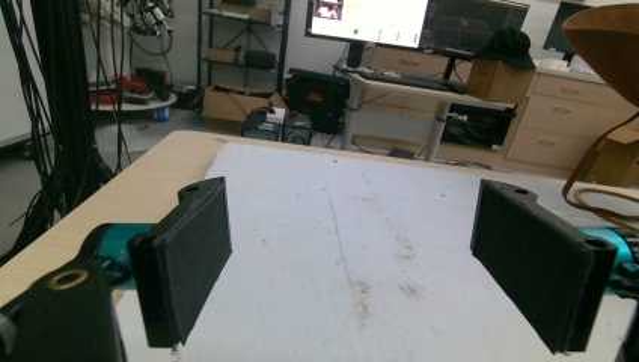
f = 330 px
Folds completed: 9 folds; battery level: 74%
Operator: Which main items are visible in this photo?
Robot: Gripper jaws, table, white sheet, monitors, shelves, drawers, cardboard boxes, black hat
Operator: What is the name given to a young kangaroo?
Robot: A joey
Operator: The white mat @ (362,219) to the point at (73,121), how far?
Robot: 116 cm
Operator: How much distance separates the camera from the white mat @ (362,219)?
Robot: 32 cm
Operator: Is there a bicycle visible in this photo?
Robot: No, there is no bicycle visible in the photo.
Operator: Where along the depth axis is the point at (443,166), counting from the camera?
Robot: 53 cm
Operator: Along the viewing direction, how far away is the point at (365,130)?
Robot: 230 cm
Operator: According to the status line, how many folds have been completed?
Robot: 9 folds
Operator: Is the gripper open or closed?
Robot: The gripper is open.
